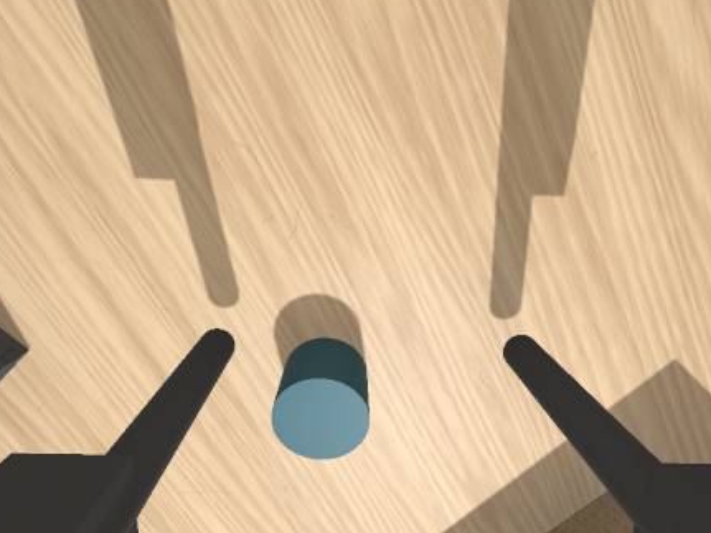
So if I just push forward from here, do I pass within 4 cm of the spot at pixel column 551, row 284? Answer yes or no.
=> no
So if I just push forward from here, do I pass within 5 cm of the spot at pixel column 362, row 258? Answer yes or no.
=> yes
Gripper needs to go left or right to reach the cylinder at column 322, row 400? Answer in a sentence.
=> The cylinder at column 322, row 400 lies to the gripper's left.
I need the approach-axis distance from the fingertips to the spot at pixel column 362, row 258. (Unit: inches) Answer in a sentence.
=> Along the tool axis, the spot at pixel column 362, row 258 sits beyond the tool tip by 0.4 in.
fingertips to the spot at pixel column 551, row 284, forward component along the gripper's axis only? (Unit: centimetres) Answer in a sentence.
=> The forward distance from the fingertips along the gripper's axis to the spot at pixel column 551, row 284 is 0.9 cm.
